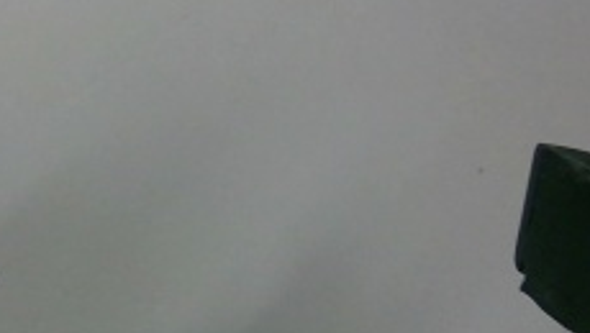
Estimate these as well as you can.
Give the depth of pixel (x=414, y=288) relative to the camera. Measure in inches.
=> 7.0 in
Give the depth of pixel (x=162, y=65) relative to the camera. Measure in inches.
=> 8.8 in
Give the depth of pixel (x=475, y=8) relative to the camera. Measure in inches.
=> 9.8 in
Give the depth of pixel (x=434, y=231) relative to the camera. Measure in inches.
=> 7.4 in
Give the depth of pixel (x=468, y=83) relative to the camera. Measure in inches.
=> 8.9 in
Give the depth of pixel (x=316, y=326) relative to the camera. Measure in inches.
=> 6.7 in
